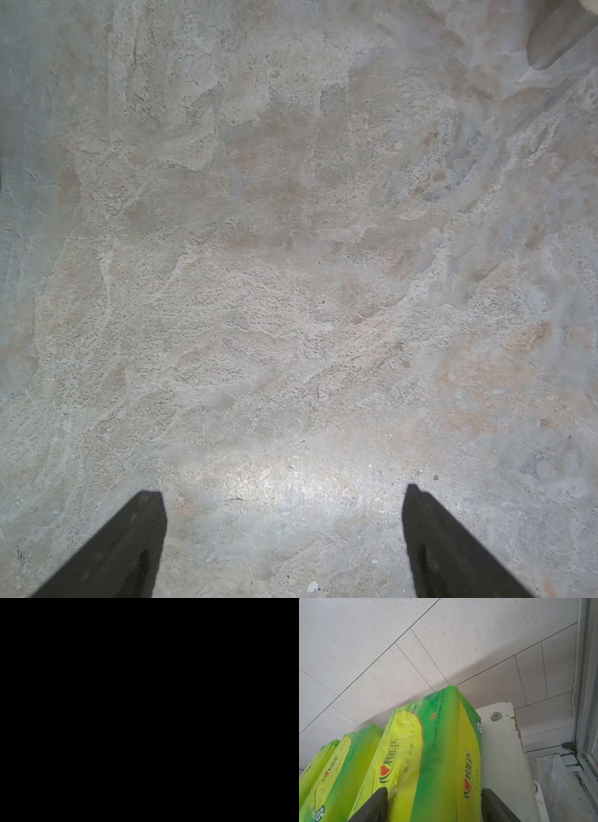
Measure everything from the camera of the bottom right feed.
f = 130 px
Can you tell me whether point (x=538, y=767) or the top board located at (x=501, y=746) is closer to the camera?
The top board located at (x=501, y=746)
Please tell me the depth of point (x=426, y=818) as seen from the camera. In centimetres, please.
Roughly 7 centimetres
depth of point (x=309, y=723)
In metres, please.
Roughly 0.39 metres
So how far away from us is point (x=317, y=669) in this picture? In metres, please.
Roughly 0.26 metres
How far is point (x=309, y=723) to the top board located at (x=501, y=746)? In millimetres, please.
Roughly 571 millimetres
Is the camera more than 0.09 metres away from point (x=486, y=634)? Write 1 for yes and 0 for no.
1
